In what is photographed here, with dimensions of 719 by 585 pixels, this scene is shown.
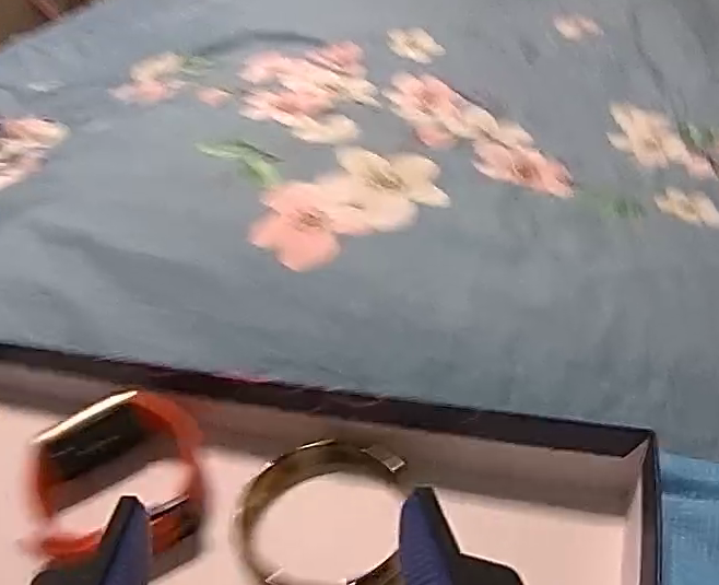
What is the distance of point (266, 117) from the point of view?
0.572 metres

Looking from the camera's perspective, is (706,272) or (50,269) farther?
(50,269)

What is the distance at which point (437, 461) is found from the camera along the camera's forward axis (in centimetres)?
22.4

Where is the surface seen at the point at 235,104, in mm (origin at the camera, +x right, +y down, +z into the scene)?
(-111, -176, 600)

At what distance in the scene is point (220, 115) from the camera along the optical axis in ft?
1.904

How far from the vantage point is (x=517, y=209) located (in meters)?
0.484

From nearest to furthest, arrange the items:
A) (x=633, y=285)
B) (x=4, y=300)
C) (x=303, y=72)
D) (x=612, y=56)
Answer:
(x=633, y=285), (x=4, y=300), (x=303, y=72), (x=612, y=56)

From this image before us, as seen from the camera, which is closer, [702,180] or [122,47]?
[702,180]

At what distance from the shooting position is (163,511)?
205mm

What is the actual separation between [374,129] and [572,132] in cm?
21.7

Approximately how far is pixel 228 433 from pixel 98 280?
0.263m

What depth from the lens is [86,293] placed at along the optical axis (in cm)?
45.2

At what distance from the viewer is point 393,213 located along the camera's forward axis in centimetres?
47.0

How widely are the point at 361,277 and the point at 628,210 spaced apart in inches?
9.06

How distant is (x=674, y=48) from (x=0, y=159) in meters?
0.942

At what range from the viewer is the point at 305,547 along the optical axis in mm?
209

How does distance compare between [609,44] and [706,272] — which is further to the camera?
[609,44]

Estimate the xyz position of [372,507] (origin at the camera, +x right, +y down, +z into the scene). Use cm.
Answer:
(0.5, 7.2, 21.9)

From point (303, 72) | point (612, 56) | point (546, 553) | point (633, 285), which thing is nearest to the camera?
point (546, 553)

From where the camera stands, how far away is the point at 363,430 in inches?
8.96

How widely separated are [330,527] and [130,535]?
0.407 ft

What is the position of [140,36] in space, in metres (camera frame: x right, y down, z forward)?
(-0.345, -0.425, 1.001)

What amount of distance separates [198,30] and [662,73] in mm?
632
